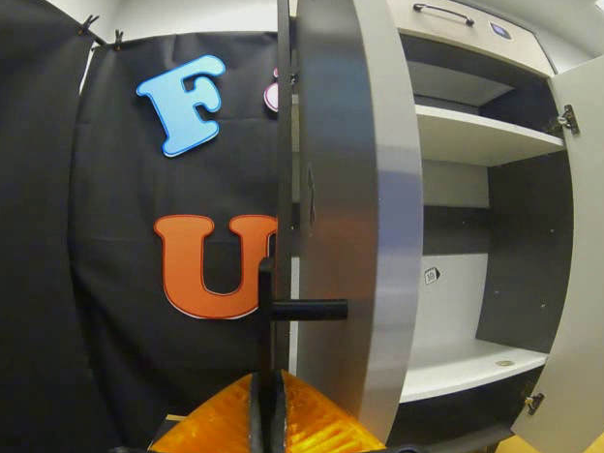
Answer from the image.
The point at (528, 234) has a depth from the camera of 48.5 cm.
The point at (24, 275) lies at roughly 44.8 cm from the camera.
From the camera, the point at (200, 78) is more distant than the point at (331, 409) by 64.0 cm.
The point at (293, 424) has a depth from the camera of 8.8 cm.
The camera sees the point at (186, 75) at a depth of 73.0 cm.
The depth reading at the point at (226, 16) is 79.2 cm.
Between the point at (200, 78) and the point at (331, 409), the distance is 89.0 cm.
